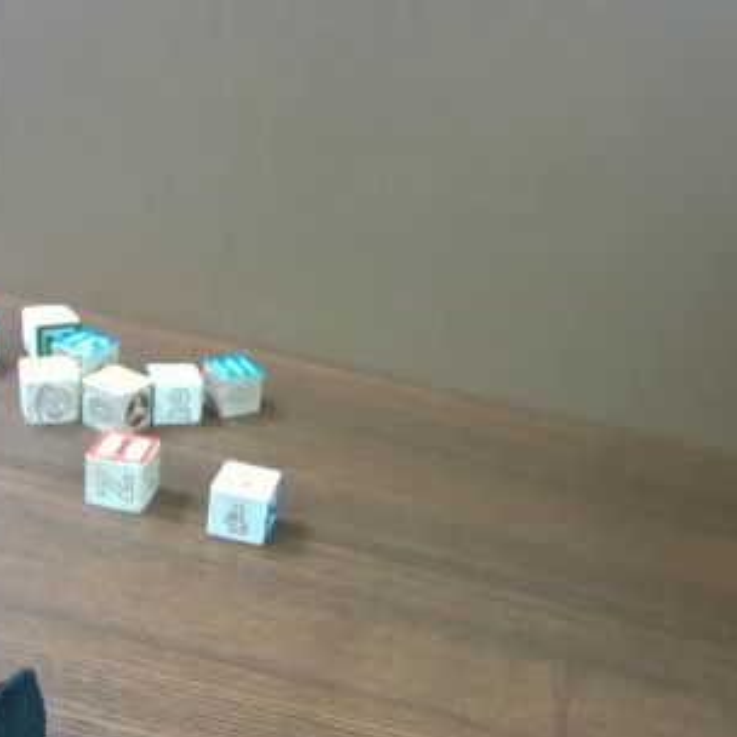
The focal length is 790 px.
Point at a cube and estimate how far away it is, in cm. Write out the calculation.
Location: (246, 488)
Edges: (236, 538), (251, 467)
Apparent size = √((251 − 236)² + (538 − 467)²) = 73 px
Real size ≈ 3.7 cm
Distance from the camera = focal length × real size / apparent size = 790 × 3.7 / 73 = 40.0 cm
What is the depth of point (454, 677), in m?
0.352
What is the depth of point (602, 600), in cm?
42.5
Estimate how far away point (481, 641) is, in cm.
37.7
